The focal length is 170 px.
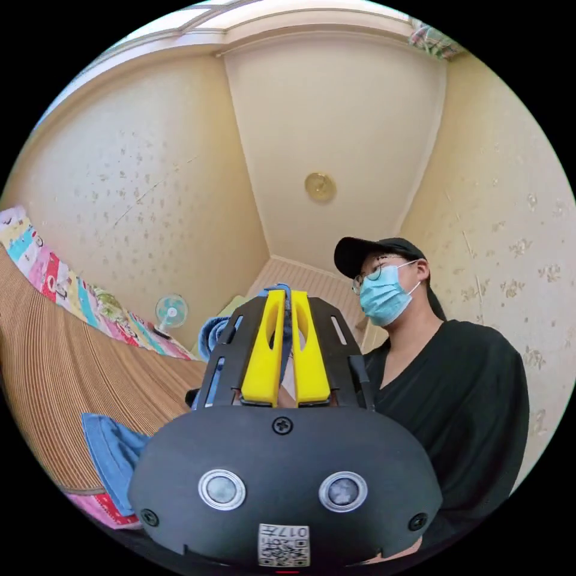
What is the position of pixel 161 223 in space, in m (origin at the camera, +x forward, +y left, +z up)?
(1.462, 1.441, 0.799)

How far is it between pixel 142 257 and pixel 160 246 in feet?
0.812

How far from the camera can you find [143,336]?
3.887ft

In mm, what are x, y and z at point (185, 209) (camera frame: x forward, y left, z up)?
(1631, 1259, 1023)

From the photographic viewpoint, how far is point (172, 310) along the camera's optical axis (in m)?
1.675

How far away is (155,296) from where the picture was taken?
1642 mm

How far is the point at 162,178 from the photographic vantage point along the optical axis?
4.008 ft

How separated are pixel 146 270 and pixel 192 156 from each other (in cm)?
141.0

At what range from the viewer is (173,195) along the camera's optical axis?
4.686 feet

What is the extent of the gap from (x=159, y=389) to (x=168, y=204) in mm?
1817

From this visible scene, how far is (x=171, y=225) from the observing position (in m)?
1.574

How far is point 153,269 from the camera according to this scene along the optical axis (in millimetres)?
1554

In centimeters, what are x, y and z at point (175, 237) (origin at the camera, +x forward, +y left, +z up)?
(168.0, 137.9, 69.1)

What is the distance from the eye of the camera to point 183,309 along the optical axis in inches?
69.89

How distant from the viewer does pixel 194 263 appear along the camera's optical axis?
6.704 ft
